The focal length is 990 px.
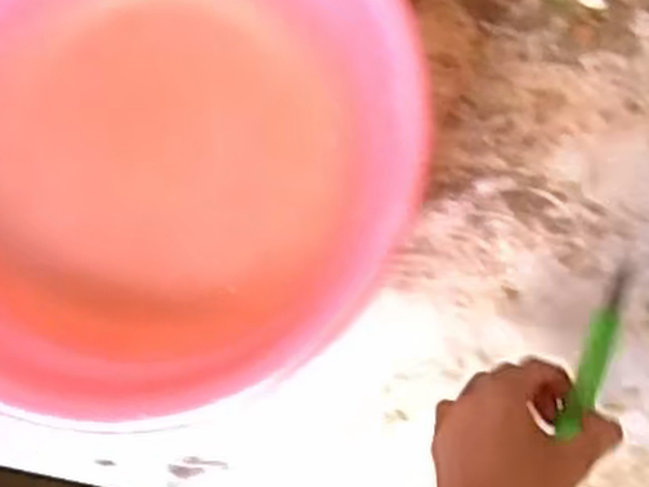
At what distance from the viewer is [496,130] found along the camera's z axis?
29.98 inches

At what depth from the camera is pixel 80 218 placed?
2.528 feet

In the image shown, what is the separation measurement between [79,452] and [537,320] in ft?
1.22

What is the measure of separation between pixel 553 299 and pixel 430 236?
10.3 cm

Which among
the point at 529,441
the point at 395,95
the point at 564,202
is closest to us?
the point at 529,441

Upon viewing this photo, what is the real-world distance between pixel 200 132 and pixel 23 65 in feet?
0.48

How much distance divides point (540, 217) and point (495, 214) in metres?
0.03

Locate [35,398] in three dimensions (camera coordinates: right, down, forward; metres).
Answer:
(-0.206, 0.110, 0.694)

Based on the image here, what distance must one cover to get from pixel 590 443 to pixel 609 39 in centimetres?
33.3

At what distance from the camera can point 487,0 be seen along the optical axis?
0.78 m

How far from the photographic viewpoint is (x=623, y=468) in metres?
0.71

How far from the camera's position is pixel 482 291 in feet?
2.44

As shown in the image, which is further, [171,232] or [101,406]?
[171,232]

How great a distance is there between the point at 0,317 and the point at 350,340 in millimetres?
263

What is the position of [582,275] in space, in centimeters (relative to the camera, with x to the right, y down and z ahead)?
(19.1, 2.4, 73.4)

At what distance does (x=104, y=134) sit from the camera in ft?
2.58

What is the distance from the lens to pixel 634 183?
74.3 cm

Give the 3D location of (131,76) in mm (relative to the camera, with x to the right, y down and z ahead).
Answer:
(-155, -134, 795)

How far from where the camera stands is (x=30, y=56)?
77.5cm

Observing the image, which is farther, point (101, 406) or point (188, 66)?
point (188, 66)

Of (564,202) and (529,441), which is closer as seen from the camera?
(529,441)

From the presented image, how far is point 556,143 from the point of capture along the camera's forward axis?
754 millimetres

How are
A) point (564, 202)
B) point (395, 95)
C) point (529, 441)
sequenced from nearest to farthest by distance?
point (529, 441) → point (395, 95) → point (564, 202)
